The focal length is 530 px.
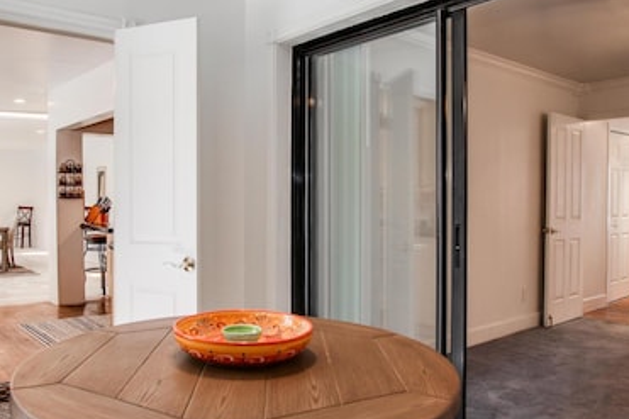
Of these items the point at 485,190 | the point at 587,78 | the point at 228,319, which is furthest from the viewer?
the point at 587,78

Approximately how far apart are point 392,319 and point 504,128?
2921 millimetres

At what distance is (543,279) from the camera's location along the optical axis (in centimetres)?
545

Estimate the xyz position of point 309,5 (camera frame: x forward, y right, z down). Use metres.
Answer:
(2.81, -0.03, -1.07)

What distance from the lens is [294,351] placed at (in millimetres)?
1238

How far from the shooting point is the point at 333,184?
305 centimetres

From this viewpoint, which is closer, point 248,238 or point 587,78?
point 248,238

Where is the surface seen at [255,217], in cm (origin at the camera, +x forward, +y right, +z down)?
(314, -36, 5)

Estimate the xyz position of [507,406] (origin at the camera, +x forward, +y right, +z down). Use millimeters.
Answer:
(3389, 1147, 1183)

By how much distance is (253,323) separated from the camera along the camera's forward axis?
1.45m

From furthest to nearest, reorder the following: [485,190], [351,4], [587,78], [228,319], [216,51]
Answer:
[587,78] → [485,190] → [216,51] → [351,4] → [228,319]

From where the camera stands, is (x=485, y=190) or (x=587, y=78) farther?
(x=587, y=78)

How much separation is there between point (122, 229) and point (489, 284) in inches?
131

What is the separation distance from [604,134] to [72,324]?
6105 mm

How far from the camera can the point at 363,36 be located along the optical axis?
280 centimetres

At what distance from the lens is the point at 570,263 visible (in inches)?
224

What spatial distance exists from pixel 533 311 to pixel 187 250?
13.1ft

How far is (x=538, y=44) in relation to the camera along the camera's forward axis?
15.1ft

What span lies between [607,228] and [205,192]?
17.7 feet

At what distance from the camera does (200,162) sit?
2776mm

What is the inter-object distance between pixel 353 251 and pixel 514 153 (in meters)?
2.81

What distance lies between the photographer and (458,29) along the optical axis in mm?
2389

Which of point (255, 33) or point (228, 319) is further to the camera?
point (255, 33)
